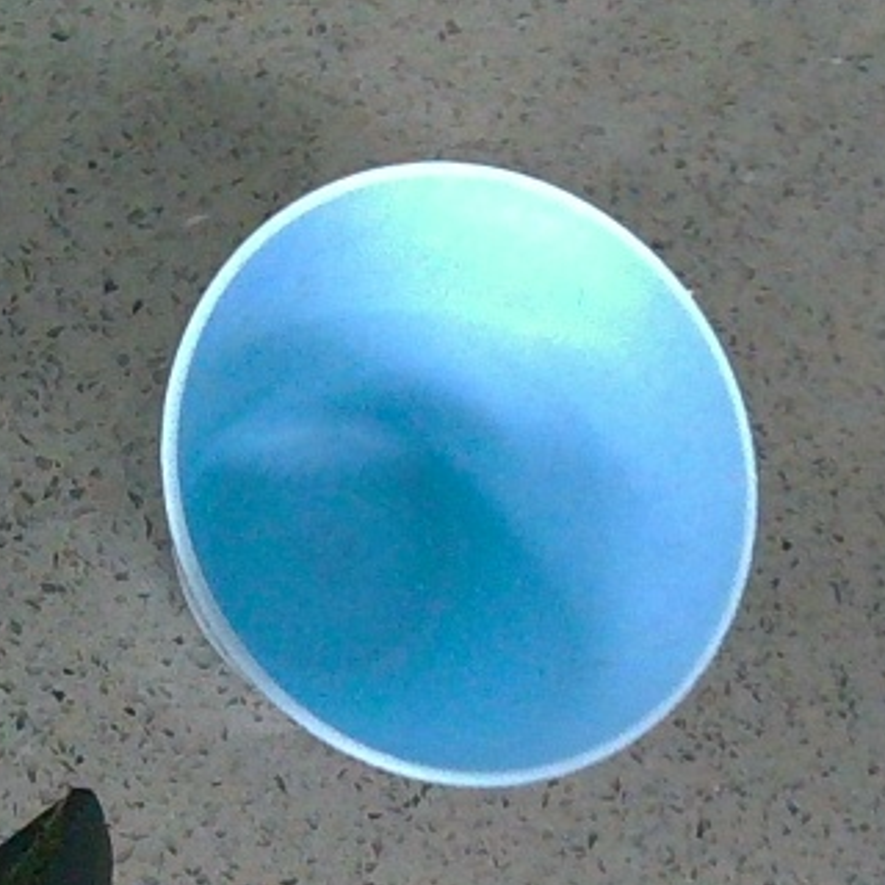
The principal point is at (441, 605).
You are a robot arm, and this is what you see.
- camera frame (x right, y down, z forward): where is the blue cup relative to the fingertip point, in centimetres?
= (-0.6, -4.9, 10.3)
